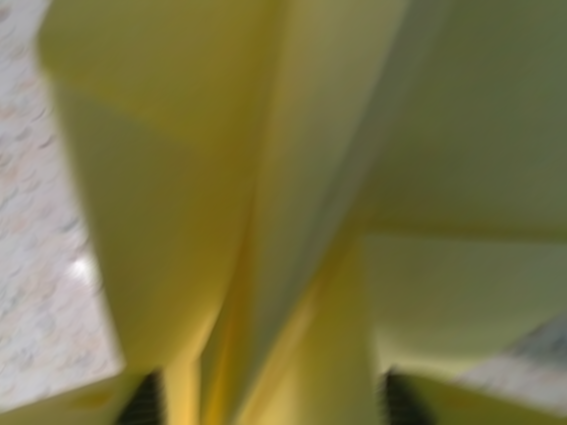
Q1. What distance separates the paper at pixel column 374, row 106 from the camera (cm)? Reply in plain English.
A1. The depth of the paper at pixel column 374, row 106 is 9.5 cm.

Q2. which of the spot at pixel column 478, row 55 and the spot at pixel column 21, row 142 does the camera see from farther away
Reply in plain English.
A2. Checking the spot at pixel column 478, row 55 against the spot at pixel column 21, row 142, the farther from the camera turns out to be the spot at pixel column 21, row 142.

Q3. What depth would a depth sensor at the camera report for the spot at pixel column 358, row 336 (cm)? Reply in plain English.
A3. Seen from the camera, the spot at pixel column 358, row 336 lies at a depth of 10.8 cm.

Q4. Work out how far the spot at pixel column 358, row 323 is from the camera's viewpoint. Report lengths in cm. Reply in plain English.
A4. The spot at pixel column 358, row 323 has a depth from the camera of 10.8 cm.

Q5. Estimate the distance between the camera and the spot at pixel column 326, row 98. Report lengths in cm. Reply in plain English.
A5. The distance between the lens and the spot at pixel column 326, row 98 is 9.6 cm.

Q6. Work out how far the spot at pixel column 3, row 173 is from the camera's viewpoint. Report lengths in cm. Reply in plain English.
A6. The spot at pixel column 3, row 173 sits 12.2 cm from the camera.

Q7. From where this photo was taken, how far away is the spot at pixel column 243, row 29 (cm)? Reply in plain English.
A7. From the lens, the spot at pixel column 243, row 29 is about 10.2 cm away.

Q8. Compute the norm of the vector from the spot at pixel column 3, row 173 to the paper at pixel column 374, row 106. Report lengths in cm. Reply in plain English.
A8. The estimated distance from the paper at pixel column 374, row 106 to the spot at pixel column 3, row 173 is 8.5 cm.

